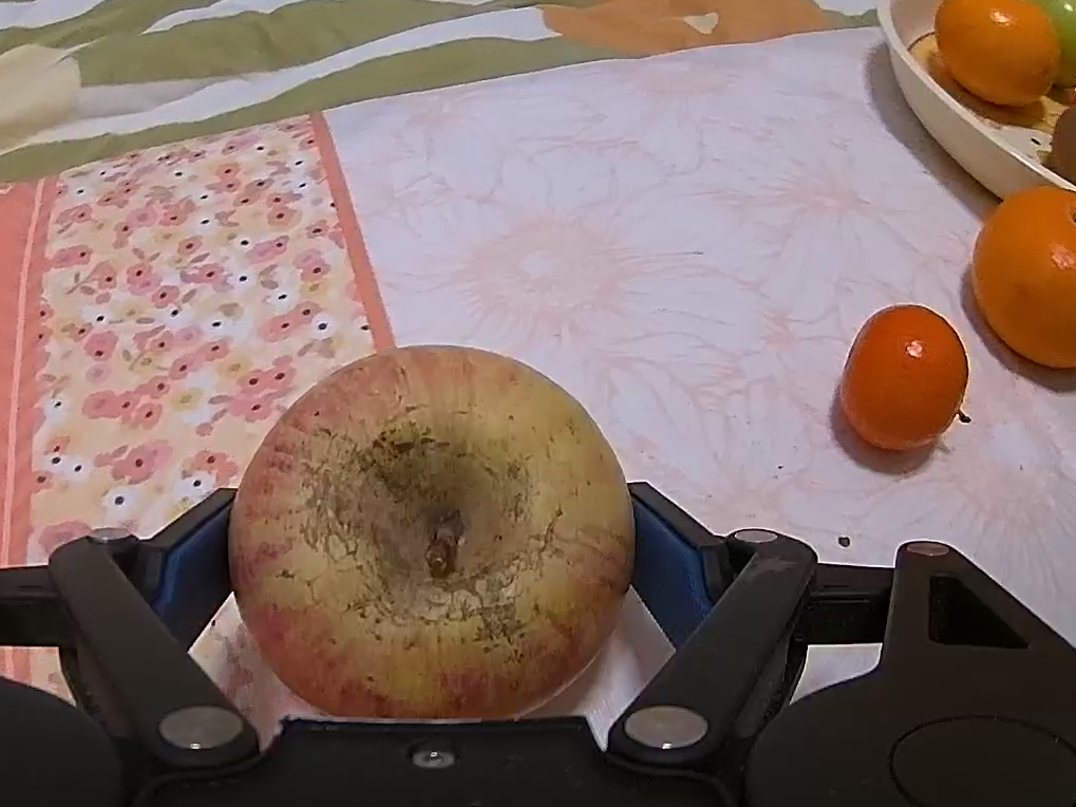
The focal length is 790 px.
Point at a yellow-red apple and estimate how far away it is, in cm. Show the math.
Location: (433, 525)
Opposite edges: (230, 532), (633, 532)
Size in the image = 633 − 230 = 403 px
True size ≈ 6.5 cm
Depth = focal length × true size ÷ size in the image = 790 × 6.5 ÷ 403 = 12.7 cm
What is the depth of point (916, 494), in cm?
17.4
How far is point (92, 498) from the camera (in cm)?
19.1
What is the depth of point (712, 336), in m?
0.21
